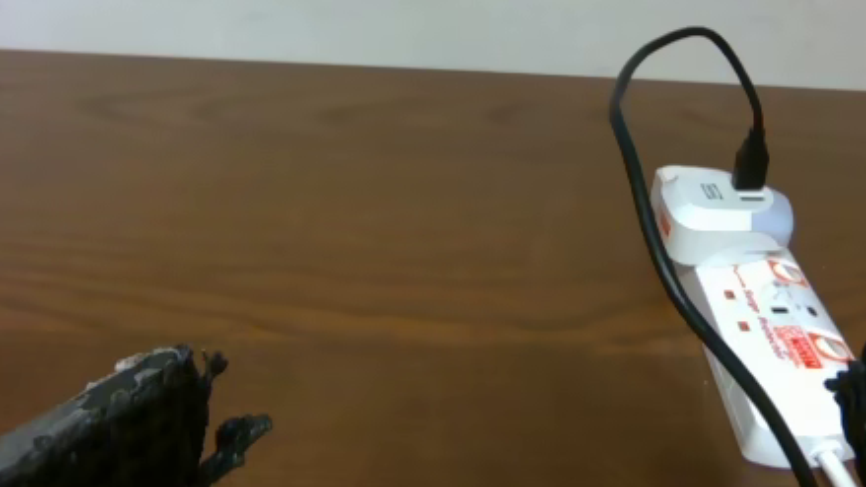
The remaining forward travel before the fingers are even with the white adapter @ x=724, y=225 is 21.9 centimetres.
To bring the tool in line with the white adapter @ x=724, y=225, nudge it right.
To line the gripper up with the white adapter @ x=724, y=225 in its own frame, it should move 10.7 centimetres to the right and 9.2 centimetres down.
